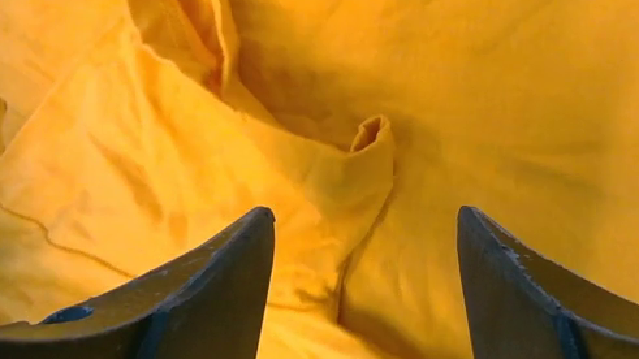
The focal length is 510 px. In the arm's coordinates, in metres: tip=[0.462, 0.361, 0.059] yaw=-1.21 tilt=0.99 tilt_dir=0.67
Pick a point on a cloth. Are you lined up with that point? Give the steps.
Cloth: pixel (355, 33)
Going straight down, the gripper lands at: (401, 211)
Offset right in the picture ≈ -0.017 m
Offset up in the picture ≈ 0.063 m
Picture right, in the arm's axes = (cos(yaw), sin(yaw)) = (cos(-1.21), sin(-1.21)) = (0.353, -0.936)
Picture up, in the arm's axes = (-sin(yaw), cos(yaw)) = (0.936, 0.353)
Move = offset right * picture right + offset up * picture up = -0.017 * (0.353, -0.936) + 0.063 * (0.936, 0.353) = (0.053, 0.038) m
New position = tip + move = (0.462, 0.361) + (0.053, 0.038) = (0.515, 0.399) m
Length of the move = sqrt(0.053^2 + 0.038^2) = 0.065 m
Lined up (within 0.02 m)? 0.065 >= 0.02, so no
